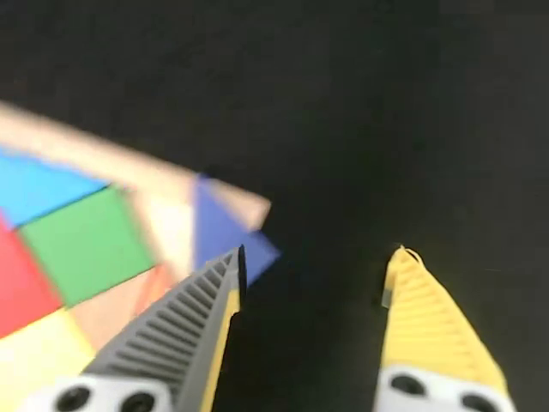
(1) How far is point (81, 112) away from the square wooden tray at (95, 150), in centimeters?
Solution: The distance is about 1.5 cm.
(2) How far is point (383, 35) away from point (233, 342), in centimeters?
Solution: The distance is about 15.9 cm.
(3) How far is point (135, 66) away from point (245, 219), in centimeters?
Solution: The distance is about 7.4 cm.
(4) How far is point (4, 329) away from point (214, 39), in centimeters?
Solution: The distance is about 13.8 cm.
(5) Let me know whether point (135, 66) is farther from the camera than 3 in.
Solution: Yes.
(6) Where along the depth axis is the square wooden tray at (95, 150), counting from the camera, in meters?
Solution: Maybe 0.144 m.
